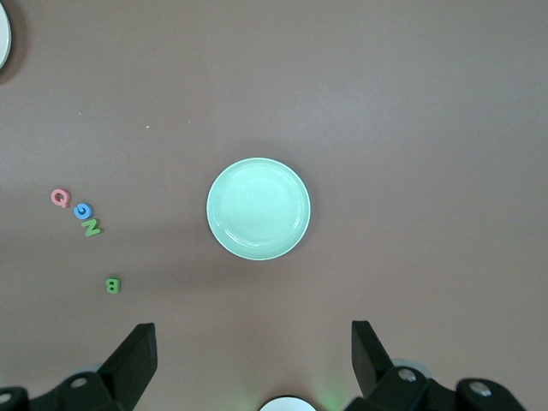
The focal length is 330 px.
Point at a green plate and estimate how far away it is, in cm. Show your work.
Position in the image: (258, 199)
Edges: (221, 172), (294, 245)
Size in pixels = √((294 - 221)² + (245 - 172)²) = 103 px
True size ≈ 19.7 cm
Distance = focal length × true size / size in pixels = 330 × 19.7 / 103 = 63.1 cm
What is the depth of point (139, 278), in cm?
68.2
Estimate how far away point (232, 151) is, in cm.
64.3
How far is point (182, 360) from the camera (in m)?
0.708
